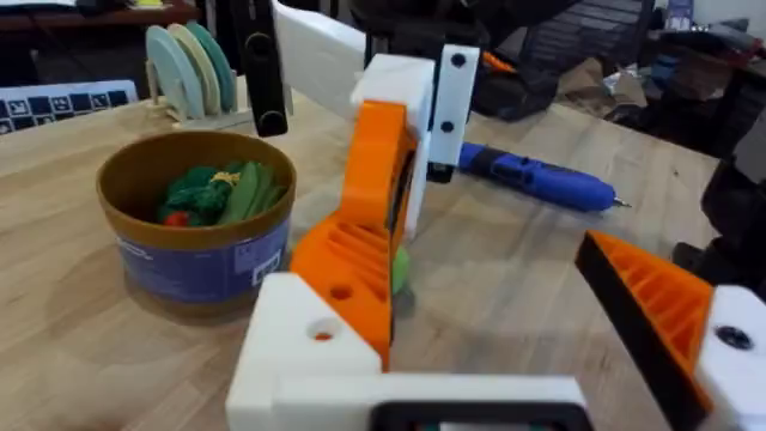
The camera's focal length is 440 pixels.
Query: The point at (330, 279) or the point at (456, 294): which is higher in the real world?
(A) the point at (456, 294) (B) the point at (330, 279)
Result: (B)
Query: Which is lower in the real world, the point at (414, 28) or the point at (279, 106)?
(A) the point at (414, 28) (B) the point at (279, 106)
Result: (B)
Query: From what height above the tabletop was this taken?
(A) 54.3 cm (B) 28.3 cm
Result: (B)
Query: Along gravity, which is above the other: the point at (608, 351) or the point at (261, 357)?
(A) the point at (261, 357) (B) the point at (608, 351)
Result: (A)
